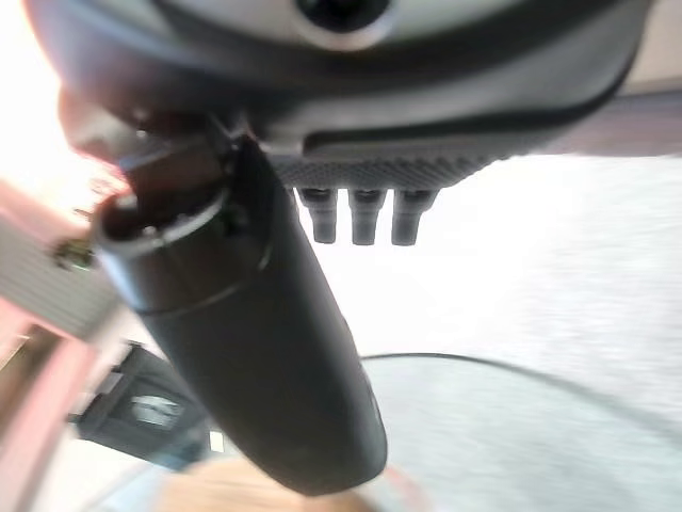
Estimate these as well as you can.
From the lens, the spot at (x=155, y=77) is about 4.8 centimeters away.
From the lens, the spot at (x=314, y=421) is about 8.0 centimeters away.
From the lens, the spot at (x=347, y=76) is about 4.8 centimeters away.
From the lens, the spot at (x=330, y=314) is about 7.6 centimeters away.
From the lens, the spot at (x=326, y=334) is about 7.4 centimeters away.
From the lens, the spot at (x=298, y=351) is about 6.9 centimeters away.
